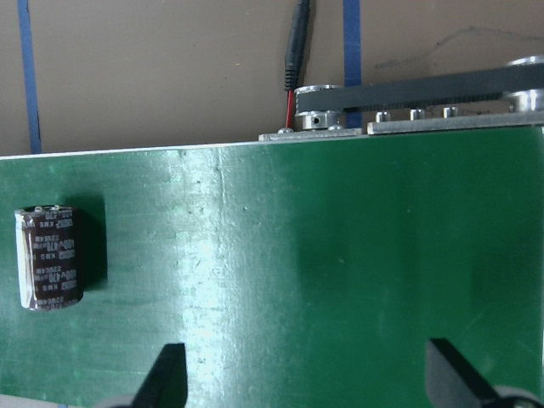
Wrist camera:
Laterally, the capacitor at [49, 280] lies away from the gripper tips by 13.1 centimeters to the left.
Moving straight along its axis, the tool tip reaches the level of the capacitor at [49, 280] after 5.0 centimeters.
